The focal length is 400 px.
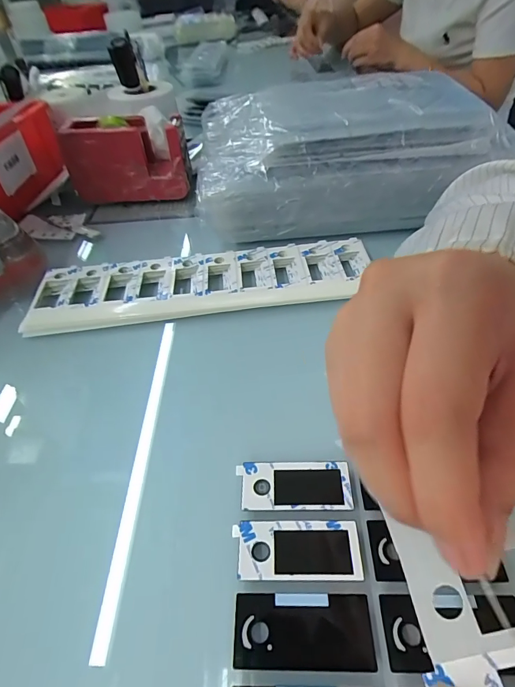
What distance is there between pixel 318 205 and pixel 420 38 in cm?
78.4

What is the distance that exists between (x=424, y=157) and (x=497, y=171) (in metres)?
0.071

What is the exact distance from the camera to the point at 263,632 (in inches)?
6.84

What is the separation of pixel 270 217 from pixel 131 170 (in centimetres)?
18.5

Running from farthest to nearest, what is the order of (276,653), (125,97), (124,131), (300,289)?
(125,97) → (124,131) → (300,289) → (276,653)

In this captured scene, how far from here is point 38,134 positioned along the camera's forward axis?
0.481 m

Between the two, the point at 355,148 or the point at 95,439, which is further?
the point at 95,439

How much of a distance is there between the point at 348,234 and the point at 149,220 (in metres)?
0.219

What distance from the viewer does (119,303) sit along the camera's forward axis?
1.061ft

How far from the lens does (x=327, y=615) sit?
0.579 feet

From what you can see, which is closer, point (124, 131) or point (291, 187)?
point (291, 187)

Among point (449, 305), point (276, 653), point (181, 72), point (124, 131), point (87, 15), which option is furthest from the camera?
point (87, 15)

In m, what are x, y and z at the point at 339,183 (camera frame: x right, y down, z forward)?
(0.072, -0.139, 0.344)

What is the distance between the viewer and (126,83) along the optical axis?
18.91 inches

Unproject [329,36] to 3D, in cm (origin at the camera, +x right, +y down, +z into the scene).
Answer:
(17.4, -73.8, 95.0)

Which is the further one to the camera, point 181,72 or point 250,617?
point 181,72

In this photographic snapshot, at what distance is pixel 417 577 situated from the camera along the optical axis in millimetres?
133

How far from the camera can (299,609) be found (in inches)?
7.04

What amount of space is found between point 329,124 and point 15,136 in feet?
1.167

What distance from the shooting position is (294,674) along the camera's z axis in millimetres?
163

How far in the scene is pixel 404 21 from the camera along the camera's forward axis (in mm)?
881

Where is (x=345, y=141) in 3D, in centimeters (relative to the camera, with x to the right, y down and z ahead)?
(7.4, -17.1, 33.5)

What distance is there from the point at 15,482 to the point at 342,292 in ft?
3.659
